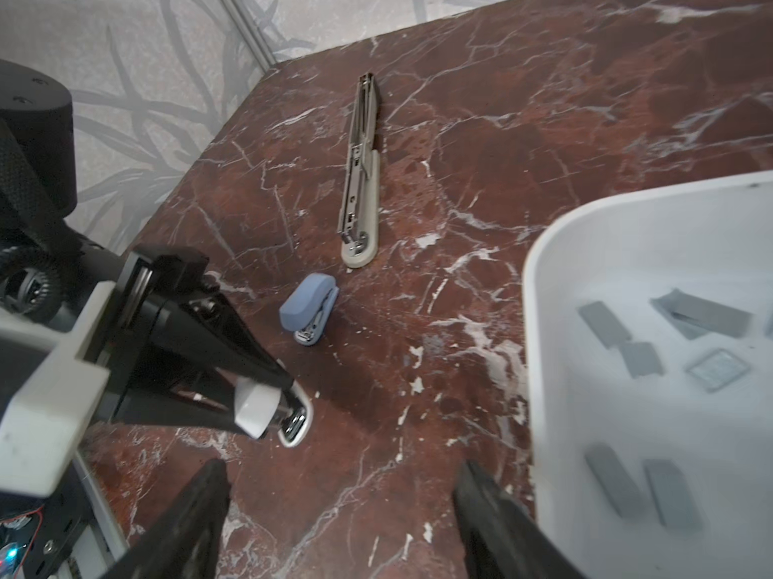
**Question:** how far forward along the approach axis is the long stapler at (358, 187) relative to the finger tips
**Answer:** around 28.4 centimetres

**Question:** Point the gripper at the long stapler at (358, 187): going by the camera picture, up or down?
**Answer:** up

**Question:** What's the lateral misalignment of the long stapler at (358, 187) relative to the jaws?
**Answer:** right 2.5 centimetres

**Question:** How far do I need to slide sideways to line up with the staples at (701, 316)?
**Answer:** right 20.0 centimetres

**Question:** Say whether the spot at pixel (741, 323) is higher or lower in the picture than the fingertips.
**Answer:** higher

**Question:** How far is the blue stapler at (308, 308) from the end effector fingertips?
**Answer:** around 19.9 centimetres

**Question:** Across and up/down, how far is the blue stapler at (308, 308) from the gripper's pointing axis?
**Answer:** left 2.1 centimetres / down 6.3 centimetres

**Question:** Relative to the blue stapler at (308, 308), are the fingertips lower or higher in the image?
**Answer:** lower

